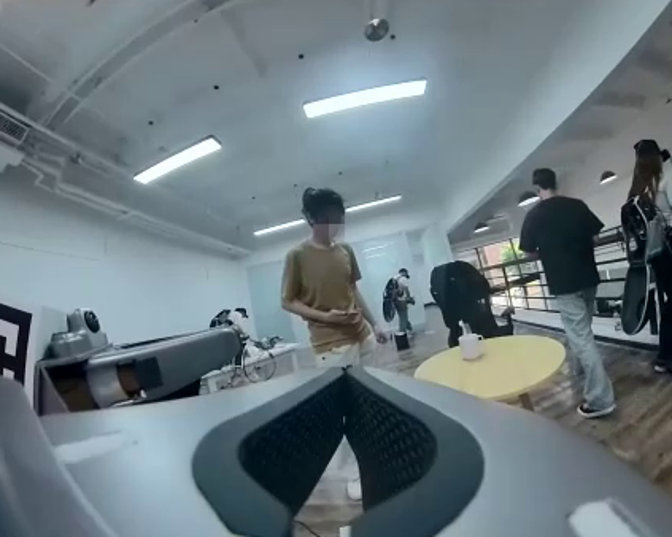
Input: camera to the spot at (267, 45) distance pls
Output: approx. 1.83 m
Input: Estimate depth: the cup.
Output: approx. 0.89 m
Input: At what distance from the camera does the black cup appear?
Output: not in frame
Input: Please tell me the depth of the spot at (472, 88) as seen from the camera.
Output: approx. 2.58 m
